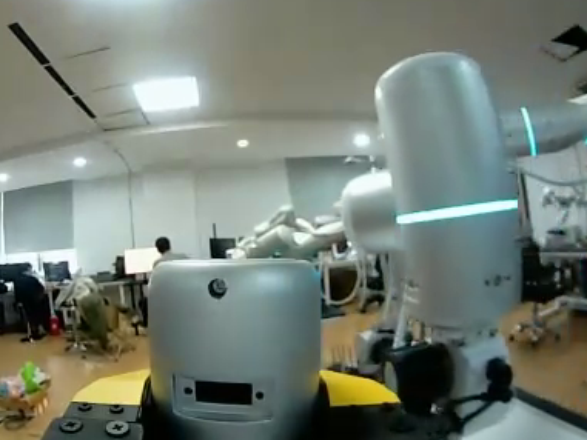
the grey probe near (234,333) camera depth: 3 inches
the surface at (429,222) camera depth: 8 inches
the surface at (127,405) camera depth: 3 inches
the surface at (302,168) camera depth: 204 inches
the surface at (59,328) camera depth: 143 inches
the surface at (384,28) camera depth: 88 inches
